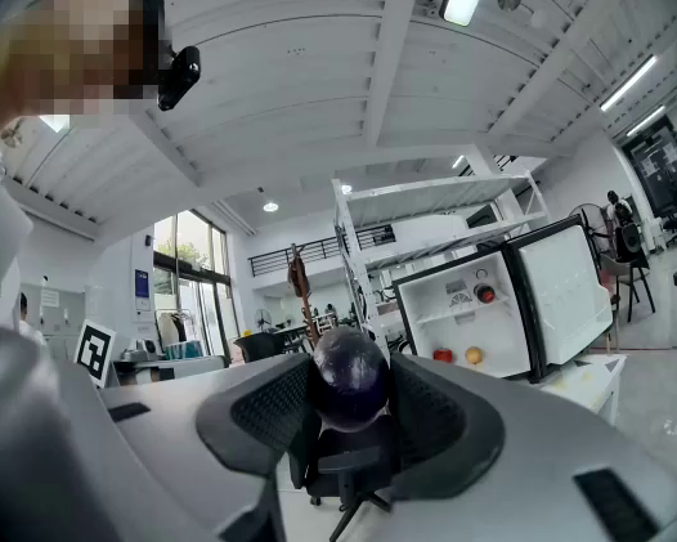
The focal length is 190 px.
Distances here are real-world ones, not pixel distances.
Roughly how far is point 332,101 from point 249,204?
5.013m

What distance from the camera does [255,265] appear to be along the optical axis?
6921 mm

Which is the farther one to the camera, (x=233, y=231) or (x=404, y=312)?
(x=233, y=231)

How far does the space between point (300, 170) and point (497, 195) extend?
7.163ft

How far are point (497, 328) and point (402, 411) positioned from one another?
85.4cm

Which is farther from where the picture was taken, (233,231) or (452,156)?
(233,231)

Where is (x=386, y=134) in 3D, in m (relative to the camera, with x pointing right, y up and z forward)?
(0.536, 1.543, 1.870)

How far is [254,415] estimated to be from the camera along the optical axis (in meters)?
0.066

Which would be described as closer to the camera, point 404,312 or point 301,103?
point 404,312

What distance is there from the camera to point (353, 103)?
1435 millimetres

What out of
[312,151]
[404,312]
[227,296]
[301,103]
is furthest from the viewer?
[227,296]

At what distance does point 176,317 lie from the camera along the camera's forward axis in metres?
2.904

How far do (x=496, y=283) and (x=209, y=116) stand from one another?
7.331 ft

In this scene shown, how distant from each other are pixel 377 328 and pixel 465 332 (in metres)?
0.458

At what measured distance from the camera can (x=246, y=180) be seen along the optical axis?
1782mm

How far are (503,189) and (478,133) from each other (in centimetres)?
113.3

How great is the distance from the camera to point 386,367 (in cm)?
10.4

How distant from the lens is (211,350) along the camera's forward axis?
4337 millimetres

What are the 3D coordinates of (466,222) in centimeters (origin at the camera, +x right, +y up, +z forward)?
(275.7, 103.1, 363.0)

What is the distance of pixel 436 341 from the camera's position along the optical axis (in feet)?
2.638

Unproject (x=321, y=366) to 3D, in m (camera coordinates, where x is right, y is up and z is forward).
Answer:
(-0.010, -0.053, 0.103)

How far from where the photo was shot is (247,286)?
254.12 inches

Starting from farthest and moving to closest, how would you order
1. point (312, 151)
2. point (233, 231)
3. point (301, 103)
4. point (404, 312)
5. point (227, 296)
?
point (233, 231)
point (227, 296)
point (312, 151)
point (301, 103)
point (404, 312)
